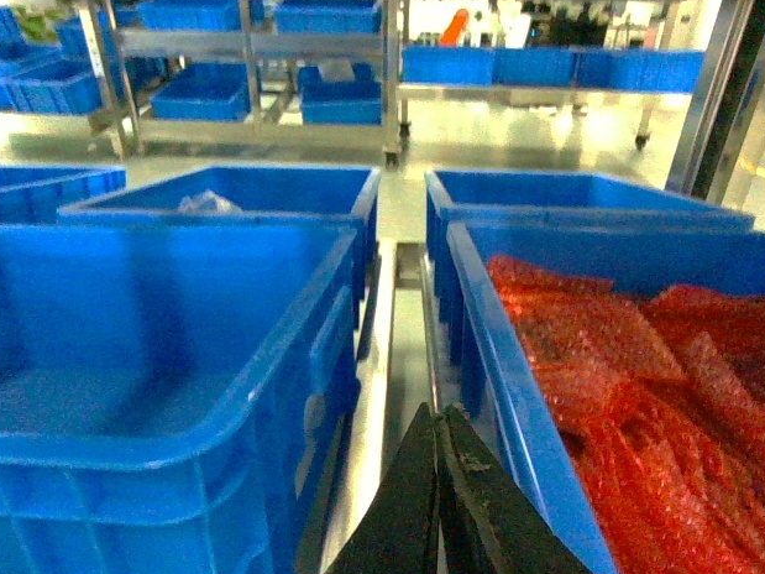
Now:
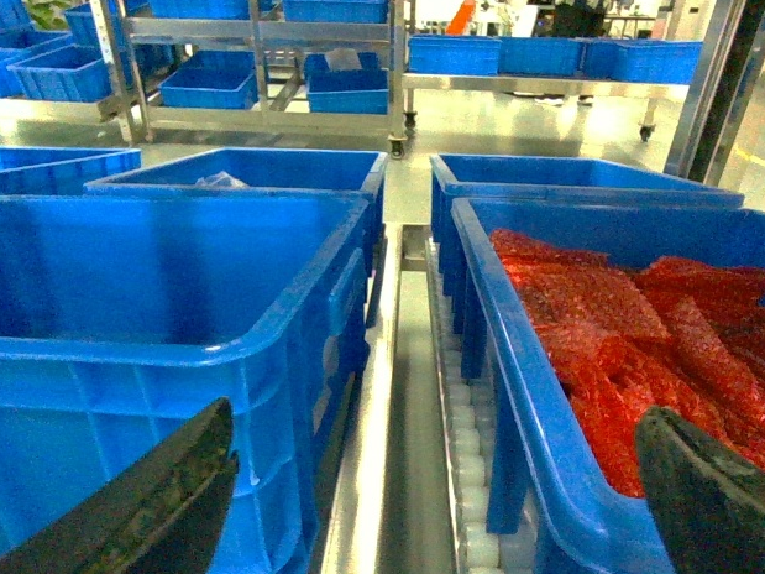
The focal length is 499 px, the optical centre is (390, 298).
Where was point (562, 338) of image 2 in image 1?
[569, 382]
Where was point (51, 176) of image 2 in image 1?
[28, 198]
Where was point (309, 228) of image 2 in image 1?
[295, 258]
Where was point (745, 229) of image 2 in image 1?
[758, 253]
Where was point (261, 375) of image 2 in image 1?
[224, 462]
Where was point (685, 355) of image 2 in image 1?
[702, 398]
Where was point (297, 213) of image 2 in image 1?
[281, 243]
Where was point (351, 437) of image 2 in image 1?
[340, 488]
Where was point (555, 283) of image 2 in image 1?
[558, 316]
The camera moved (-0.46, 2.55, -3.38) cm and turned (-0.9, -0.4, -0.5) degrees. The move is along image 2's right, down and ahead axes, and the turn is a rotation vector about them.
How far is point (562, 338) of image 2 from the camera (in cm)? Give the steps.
Match in image 1: (569, 382)
Lens distortion: small
With the camera's turn undone = (569, 382) rotated by (0.9, 0.4, 0.5) degrees = (572, 376)
Disparity in y = 376 - 338 = 38 px
Pixels from centre = 376 - 298 = 78 px
Depth = (focal length · move down - pixels from centre · move ahead) / disparity = (499 · 2.55 - 78 · (-3.38)) / 38 = (1272.45 - (-263.64)) / 38 = 1536.09 / 38 = 40.4 cm
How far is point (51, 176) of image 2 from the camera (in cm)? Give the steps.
Match in image 1: (28, 198)
Lens distortion: small
With the camera's turn undone = (28, 198) rotated by (0.9, 0.4, 0.5) degrees = (33, 187)
Disparity in x = 33 - 51 = -18 px
Pixels from centre = 33 - 390 = -357 px
Depth = (focal length · move right - pixels from centre · move ahead) / disparity = (499 · (-0.46) - (-357) · (-3.38)) / (-18) = (-229.54 - 1206.66) / (-18) = -1436.2 / (-18) = 79.8 cm
